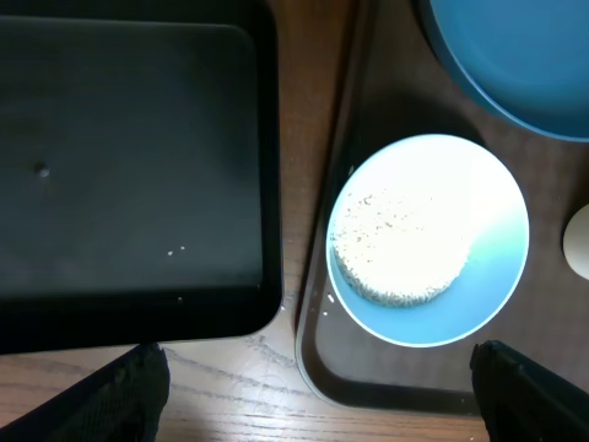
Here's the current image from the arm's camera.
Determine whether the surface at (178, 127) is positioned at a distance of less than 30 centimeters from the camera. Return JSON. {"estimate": true}
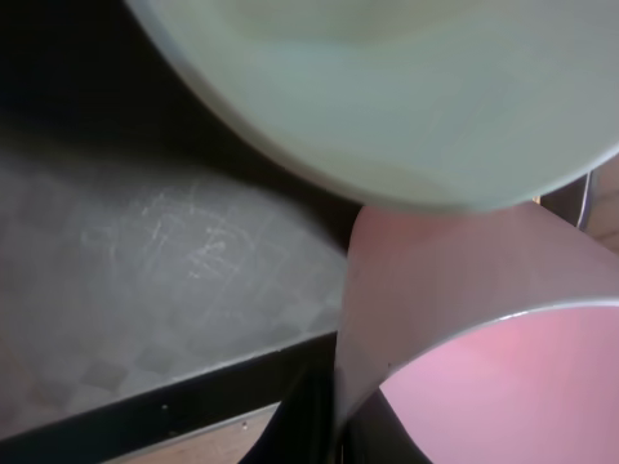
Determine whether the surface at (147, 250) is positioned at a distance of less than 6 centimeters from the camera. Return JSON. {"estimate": false}
